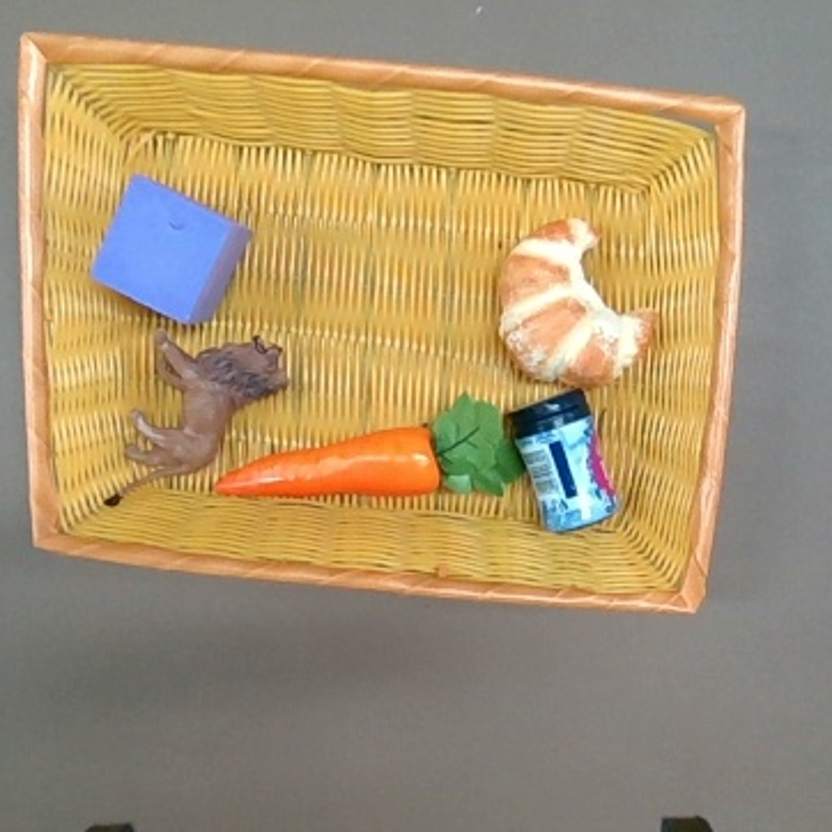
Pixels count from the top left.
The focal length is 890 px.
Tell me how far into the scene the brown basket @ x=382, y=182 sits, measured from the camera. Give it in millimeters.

538 mm

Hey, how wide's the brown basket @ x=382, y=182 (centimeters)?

39.1 cm

